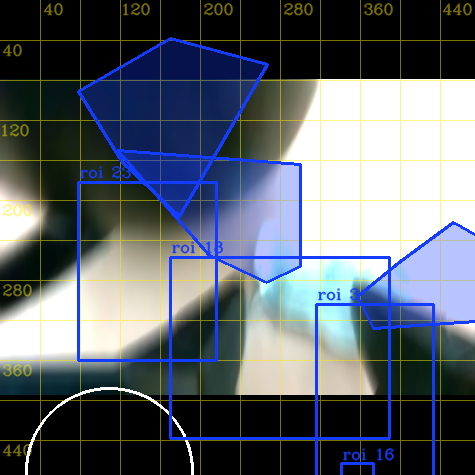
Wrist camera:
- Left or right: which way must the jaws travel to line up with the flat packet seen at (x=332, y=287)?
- right
